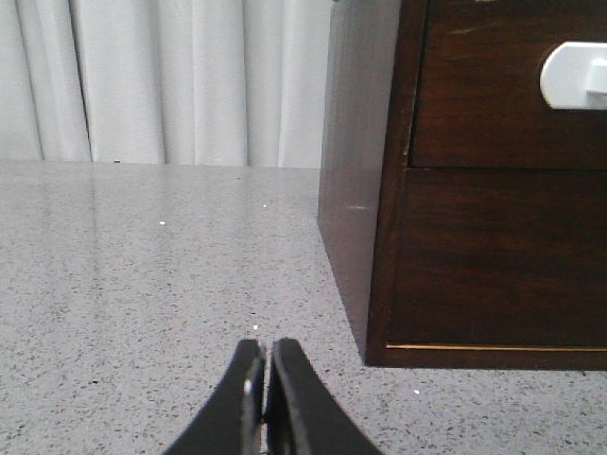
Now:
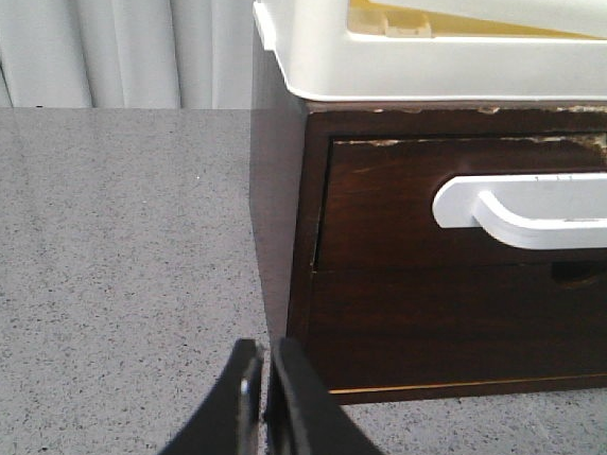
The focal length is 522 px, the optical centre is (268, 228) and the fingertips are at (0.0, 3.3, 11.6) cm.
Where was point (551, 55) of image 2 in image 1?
out of view
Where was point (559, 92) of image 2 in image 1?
out of view
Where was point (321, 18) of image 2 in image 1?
out of view
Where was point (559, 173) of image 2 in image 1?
out of view
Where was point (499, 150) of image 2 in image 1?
out of view
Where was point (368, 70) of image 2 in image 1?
out of view
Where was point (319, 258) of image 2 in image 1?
[414, 148]
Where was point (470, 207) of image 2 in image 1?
[583, 79]
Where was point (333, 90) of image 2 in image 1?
out of view
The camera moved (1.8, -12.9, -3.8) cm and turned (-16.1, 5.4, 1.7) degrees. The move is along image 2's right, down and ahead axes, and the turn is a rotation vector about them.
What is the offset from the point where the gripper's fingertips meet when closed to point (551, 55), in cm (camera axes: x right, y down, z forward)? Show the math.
In image 1: out of view, so can't triangulate
Estimated depth ≈ 23.8 cm
Right of the camera = (x - centre x) × depth / focal length = (551 - 268) × 23.8 / 522 = 12.9 cm
Down from the camera = (y - centre y) × depth / focal length = (55 - 228) × 23.8 / 522 = -7.9 cm
Offset = (right, down, depth) - fingertips = (12.9, -7.9, 23.8) - (0.0, 3.3, 11.6) = (12.9, -11.2, 12.2) cm
Between the fingers? no
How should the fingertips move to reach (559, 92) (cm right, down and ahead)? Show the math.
In image 1: out of view, so can't triangulate
Estimated depth ≈ 24.9 cm
Right of the camera ≈ 13.7 cm
Down from the camera ≈ -6.4 cm
Offset = (right, down, depth) - fingertips = (13.7, -6.4, 24.9) - (0.0, 3.3, 11.6) = (13.7, -9.7, 13.3) cm
Between the fingers? no
